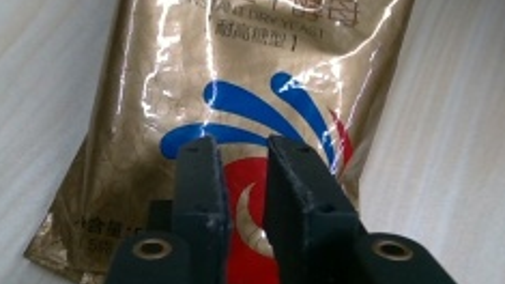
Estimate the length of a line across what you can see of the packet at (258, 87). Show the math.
Real span ≈ 7.5 cm
Edges: (111, 38), (376, 126)
Apparent span = √((376 - 111)² + (126 - 38)²) = 279 px
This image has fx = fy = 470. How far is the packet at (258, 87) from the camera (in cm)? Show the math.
Distance from the camera = focal length × real span / apparent span = 470 × 7.5 / 279 = 12.6 cm
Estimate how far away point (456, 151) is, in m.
0.17
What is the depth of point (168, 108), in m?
0.11
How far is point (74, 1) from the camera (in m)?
0.17
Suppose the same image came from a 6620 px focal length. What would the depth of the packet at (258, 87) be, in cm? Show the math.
Distance from the camera = focal length × real span / apparent span = 6620 × 7.5 / 279 = 178.0 cm
